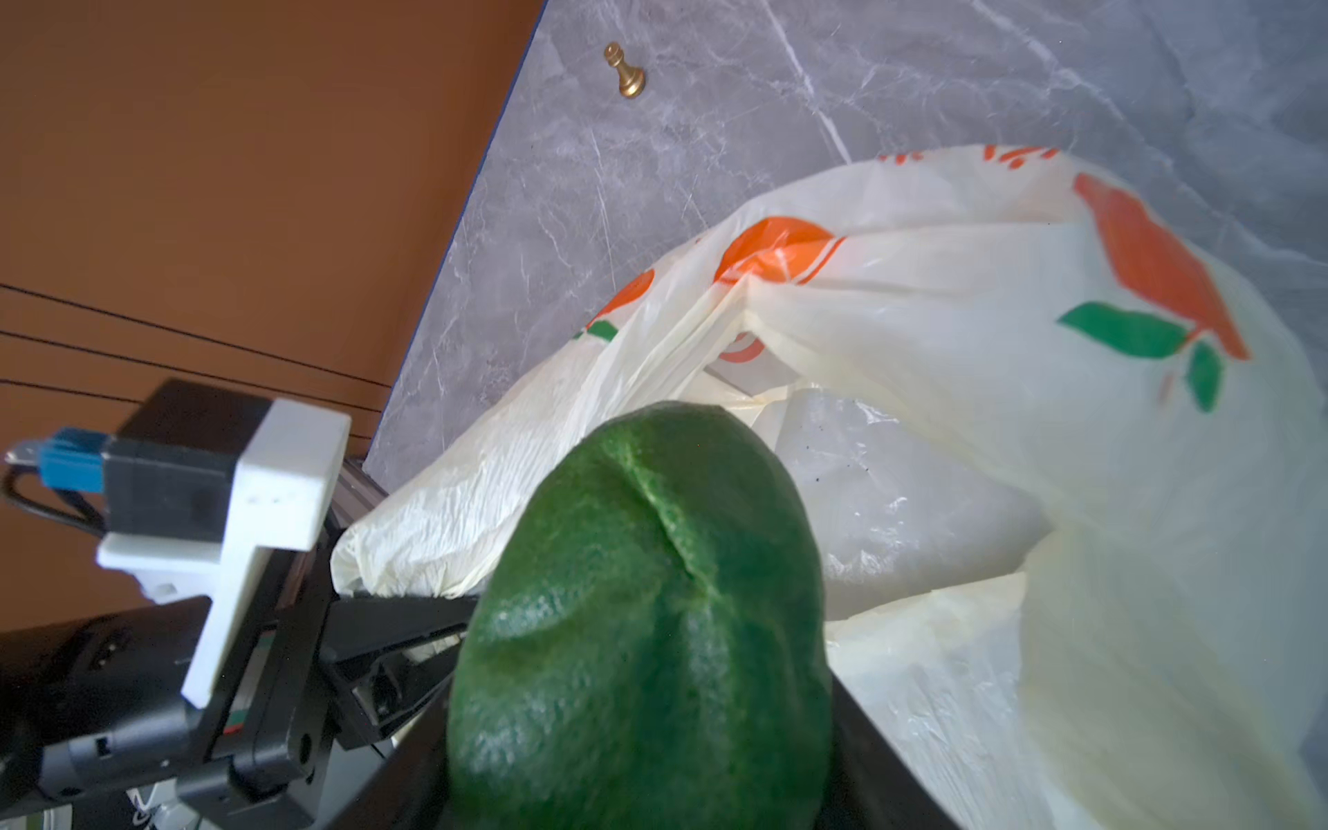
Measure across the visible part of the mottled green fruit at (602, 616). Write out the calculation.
True span ≈ 5.2 cm
Opposite edges: (474, 616), (822, 616)
Span in the image = 822 - 474 = 348 px
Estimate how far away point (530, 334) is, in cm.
49.3
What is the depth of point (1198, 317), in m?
0.111
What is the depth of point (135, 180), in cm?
41.4
